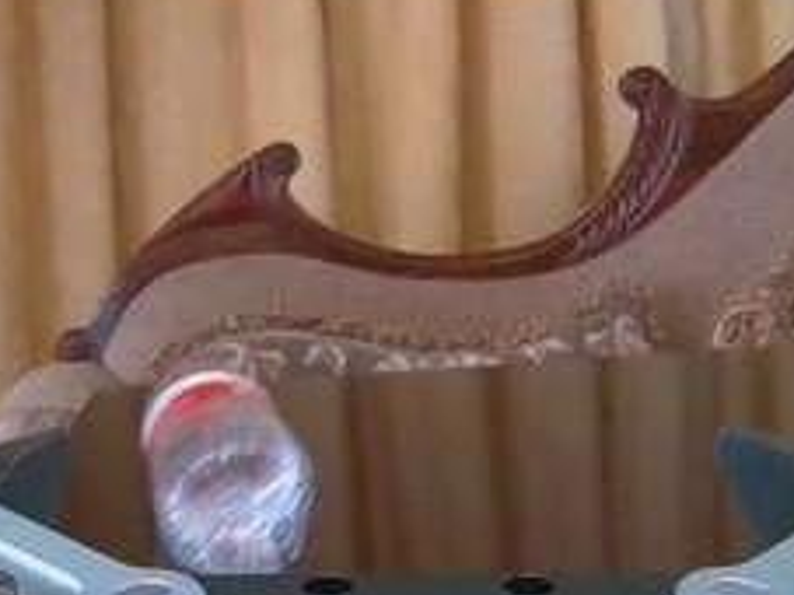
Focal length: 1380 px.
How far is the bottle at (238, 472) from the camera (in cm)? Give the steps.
Actual size ≈ 6.5 cm
Edges: (148, 472), (309, 472)
Size in the image = 309 - 148 = 161 px
Distance = focal length · actual size / size in the image = 1380 · 6.5 / 161 = 55.7 cm
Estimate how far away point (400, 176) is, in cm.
261.4
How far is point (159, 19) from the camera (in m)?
2.592
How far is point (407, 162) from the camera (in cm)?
260.9
